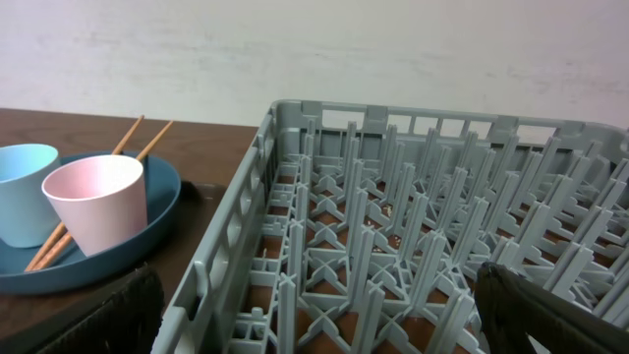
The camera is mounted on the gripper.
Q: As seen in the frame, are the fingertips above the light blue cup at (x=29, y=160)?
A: no
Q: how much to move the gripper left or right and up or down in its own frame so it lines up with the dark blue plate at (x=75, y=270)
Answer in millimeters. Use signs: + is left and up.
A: [187, -101]
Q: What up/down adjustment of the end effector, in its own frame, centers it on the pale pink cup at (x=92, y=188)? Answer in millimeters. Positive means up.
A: -66
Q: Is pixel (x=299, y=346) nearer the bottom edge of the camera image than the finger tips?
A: yes
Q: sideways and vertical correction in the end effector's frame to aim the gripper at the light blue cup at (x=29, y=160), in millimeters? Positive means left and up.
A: [281, -46]
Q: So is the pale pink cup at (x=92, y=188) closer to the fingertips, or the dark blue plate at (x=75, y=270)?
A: dark blue plate
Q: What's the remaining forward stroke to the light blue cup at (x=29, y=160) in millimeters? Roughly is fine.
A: 217
